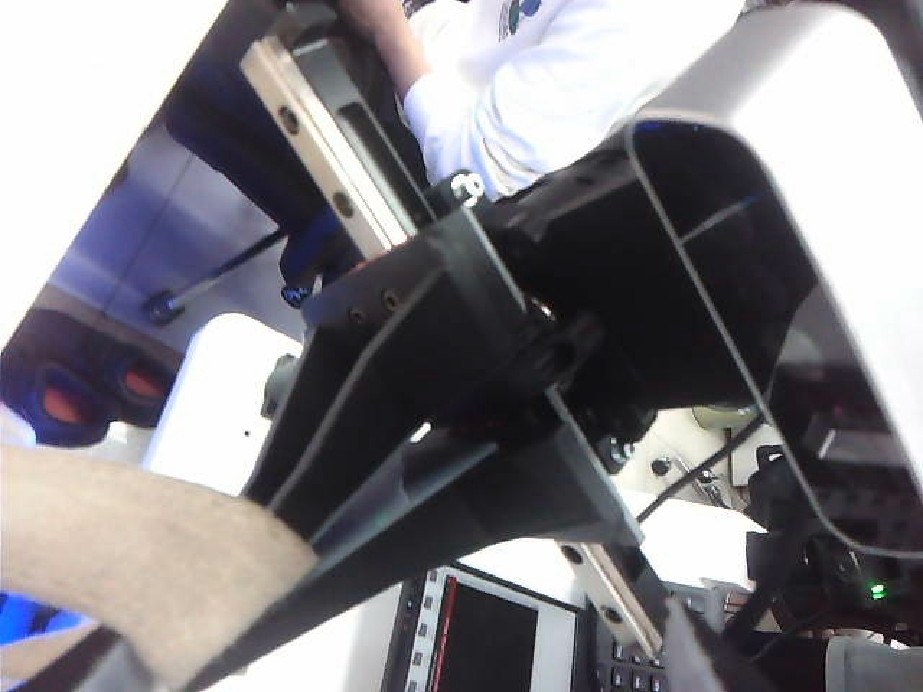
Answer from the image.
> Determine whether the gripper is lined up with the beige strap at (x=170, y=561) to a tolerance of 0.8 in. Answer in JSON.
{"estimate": false}
